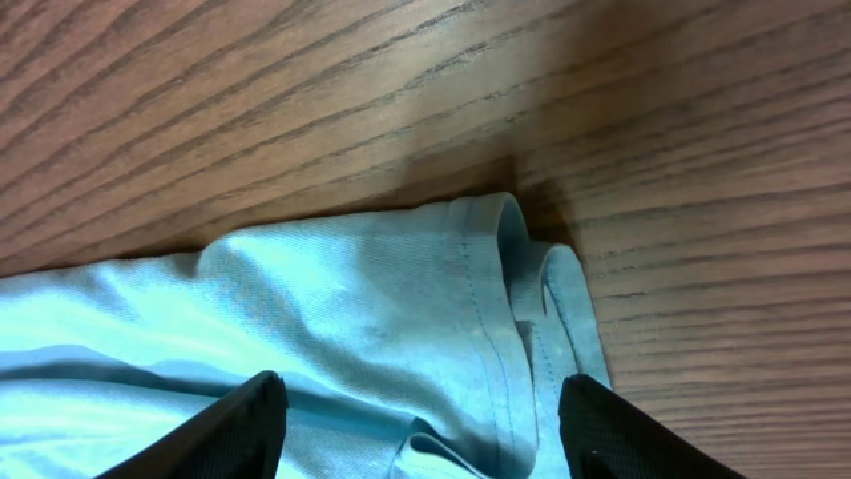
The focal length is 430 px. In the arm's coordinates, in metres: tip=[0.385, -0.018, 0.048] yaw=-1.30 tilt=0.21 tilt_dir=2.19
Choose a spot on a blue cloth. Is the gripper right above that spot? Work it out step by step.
Blue cloth: at (415, 314)
Spot straight below the gripper: (443, 308)
Gap right in the image: about -0.009 m
Gap up in the image: about -0.008 m
Image right, in the arm's axes = (cos(yaw), sin(yaw)) = (cos(-1.30), sin(-1.30)) = (0.267, -0.964)
Image up, in the arm's axes = (-sin(yaw), cos(yaw)) = (0.964, 0.267)
Move = gap right * image right + gap up * image up = -0.009 * (0.267, -0.964) + (-0.008) * (0.964, 0.267) = (-0.010, 0.007) m
Target = tip + move = (0.385, -0.018) + (-0.010, 0.007) = (0.375, -0.011) m
Distance to move = sqrt((-0.010)^2 + 0.007^2) = 0.012 m
Lined up (within 0.02 m)? 0.012 < 0.02, so yes
